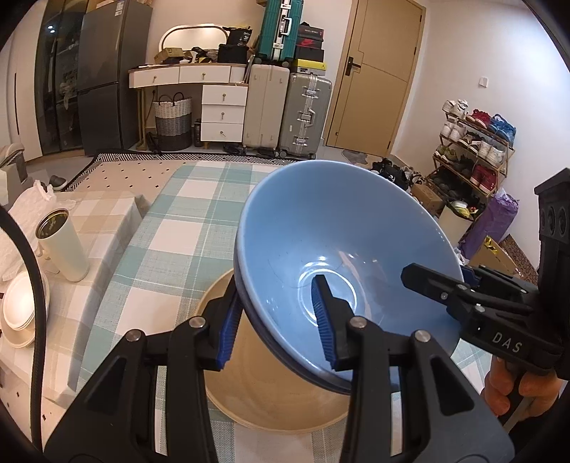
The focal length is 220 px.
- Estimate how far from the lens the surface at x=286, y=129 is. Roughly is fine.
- 213 centimetres
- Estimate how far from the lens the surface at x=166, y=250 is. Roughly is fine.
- 39 centimetres
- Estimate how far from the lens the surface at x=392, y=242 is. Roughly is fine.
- 20 centimetres
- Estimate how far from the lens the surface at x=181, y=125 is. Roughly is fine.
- 197 centimetres
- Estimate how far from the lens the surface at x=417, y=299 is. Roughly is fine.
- 17 centimetres
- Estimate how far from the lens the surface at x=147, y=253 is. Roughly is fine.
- 37 centimetres
